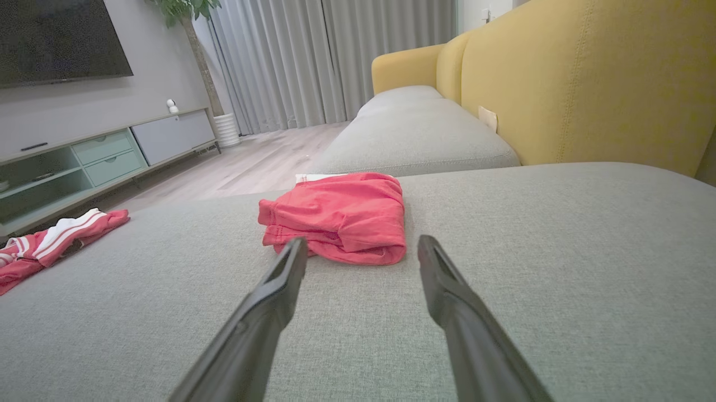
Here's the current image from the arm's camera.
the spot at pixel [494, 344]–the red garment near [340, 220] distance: 8.5 in
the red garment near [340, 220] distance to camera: 10.6 in
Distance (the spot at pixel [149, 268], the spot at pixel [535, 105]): 30.7 in
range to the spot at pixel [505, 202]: 13.1 in
